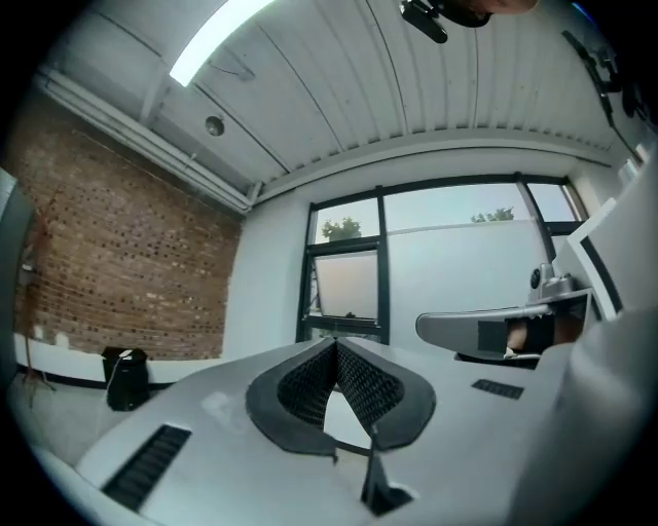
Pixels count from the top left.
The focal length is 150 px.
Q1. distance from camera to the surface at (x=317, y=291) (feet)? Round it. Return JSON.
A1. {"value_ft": 6}

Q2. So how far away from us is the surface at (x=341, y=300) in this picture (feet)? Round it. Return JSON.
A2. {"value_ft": 6}

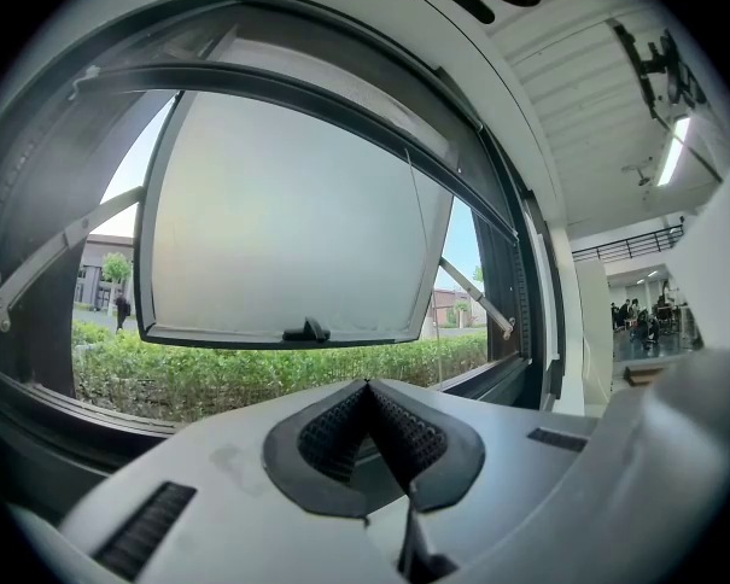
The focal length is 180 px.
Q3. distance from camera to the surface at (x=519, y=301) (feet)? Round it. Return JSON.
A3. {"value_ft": 1}

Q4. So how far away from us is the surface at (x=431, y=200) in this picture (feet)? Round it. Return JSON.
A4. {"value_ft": 2}

